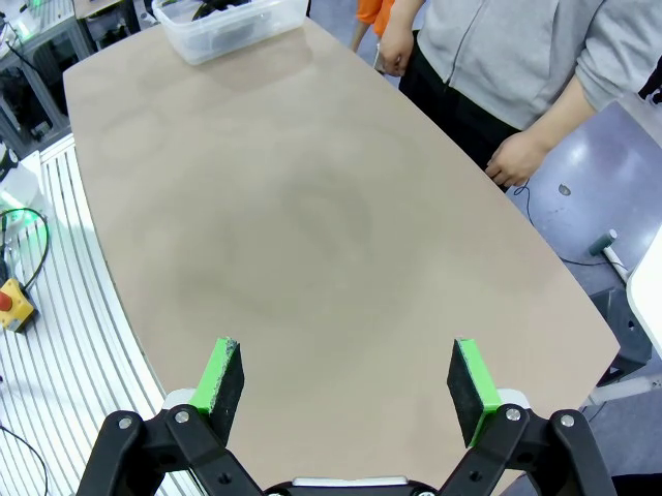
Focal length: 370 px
closer: pixel (148,59) or pixel (218,314): pixel (218,314)
3D distance between pixel (148,59) and pixel (215,340): 66.3 centimetres
depth reading for pixel (41,211): 68.0 centimetres
pixel (215,340) depth value: 45.4 centimetres
